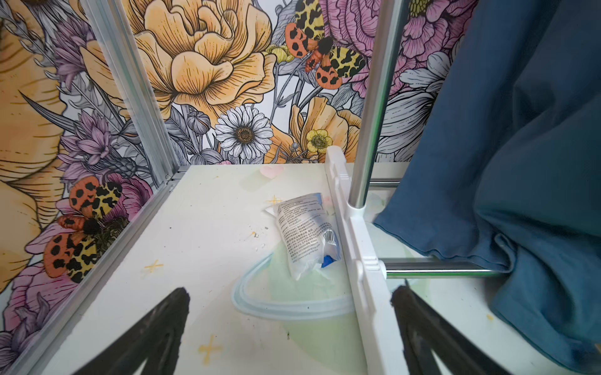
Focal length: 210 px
**Work out how far the gripper fingertips are from the printed packet. Answer in inches. Leave out the unit.**
7.2

